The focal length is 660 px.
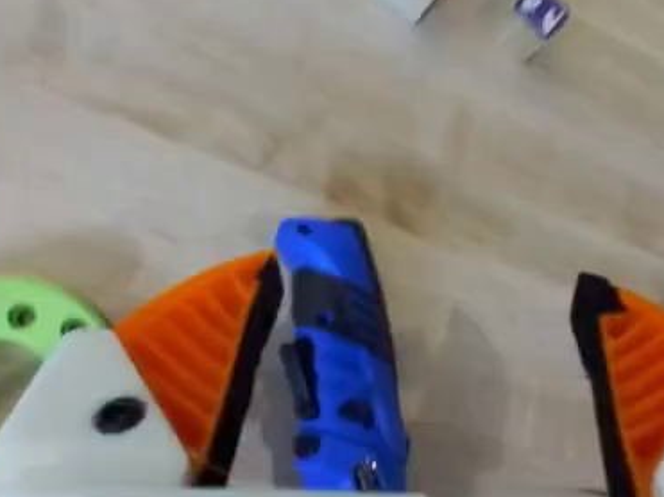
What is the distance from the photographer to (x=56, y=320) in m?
0.272

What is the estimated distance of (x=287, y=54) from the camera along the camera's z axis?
34.3 centimetres

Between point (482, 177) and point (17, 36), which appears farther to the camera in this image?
point (482, 177)

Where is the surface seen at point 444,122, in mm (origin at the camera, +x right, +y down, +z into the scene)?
(63, -71, 362)

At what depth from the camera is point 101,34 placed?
0.318 m

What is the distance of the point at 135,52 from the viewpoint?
0.321m

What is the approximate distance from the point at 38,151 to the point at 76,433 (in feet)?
0.571

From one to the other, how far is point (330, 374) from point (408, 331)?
0.213ft

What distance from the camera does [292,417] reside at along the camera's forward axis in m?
0.309

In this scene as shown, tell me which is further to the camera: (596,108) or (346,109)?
(596,108)

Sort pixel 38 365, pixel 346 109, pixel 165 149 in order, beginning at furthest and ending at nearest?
pixel 346 109 > pixel 165 149 > pixel 38 365

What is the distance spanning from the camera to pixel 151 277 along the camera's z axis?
0.303m

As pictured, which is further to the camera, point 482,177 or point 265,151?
point 482,177

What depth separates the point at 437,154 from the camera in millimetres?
357

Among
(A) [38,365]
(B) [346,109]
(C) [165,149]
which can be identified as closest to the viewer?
(A) [38,365]

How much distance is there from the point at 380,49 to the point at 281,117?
72 mm

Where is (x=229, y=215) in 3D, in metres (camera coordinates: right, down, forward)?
(-0.047, -0.016, 0.318)

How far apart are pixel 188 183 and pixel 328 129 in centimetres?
7.6

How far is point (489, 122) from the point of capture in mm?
371

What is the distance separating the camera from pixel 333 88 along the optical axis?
13.66 inches

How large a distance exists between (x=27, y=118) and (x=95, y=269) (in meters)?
0.072

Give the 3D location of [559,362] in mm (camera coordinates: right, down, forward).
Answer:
(127, 64, 356)

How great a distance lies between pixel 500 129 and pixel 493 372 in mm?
140
